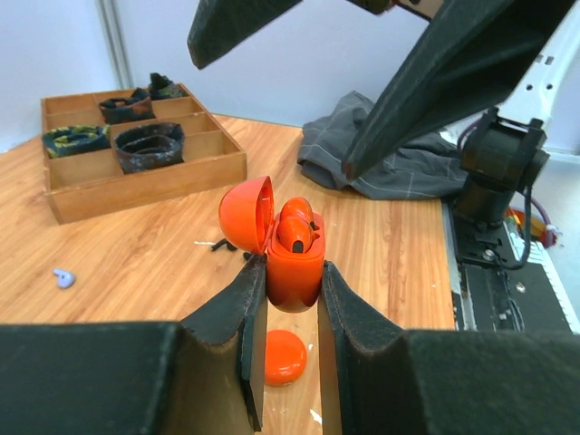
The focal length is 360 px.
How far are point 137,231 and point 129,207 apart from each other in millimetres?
55

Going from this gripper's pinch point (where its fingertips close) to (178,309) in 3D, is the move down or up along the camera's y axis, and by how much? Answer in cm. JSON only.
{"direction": "down", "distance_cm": 7.1}

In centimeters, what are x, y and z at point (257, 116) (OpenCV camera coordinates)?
(-8.9, -24.6, 83.6)

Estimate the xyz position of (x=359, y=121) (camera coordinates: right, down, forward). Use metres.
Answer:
(0.109, -0.168, 0.603)

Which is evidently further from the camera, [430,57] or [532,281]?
[532,281]

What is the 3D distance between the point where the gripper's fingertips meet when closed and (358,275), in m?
0.273

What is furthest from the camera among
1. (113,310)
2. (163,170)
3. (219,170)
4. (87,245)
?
(219,170)

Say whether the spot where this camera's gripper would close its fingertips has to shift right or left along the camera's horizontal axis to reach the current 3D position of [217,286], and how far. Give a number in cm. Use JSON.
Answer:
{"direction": "left", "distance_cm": 8.4}

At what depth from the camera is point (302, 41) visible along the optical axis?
2.334ft

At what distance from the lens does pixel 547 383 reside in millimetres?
30

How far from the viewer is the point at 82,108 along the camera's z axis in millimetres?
671

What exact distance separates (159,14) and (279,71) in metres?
0.286

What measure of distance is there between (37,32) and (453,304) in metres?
0.809

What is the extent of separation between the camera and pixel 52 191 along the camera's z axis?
424mm

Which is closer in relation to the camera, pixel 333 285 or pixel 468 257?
pixel 333 285

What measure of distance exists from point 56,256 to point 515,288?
527 millimetres

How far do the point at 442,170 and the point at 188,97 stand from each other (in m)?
0.490

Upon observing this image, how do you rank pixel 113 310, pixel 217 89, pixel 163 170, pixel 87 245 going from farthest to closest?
pixel 217 89
pixel 163 170
pixel 87 245
pixel 113 310

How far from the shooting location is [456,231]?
1.542 feet

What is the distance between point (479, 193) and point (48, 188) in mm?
542

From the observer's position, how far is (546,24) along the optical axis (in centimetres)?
11.4

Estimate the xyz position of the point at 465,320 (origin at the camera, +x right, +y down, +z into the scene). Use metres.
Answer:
(0.177, 0.104, 0.367)

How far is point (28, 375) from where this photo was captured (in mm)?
32

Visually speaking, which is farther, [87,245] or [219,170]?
[219,170]

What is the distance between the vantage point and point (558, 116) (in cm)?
66.5

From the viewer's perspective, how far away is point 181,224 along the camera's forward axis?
1.519 ft

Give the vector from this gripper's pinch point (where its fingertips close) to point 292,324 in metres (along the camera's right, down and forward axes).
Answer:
(-0.003, 0.085, 0.201)
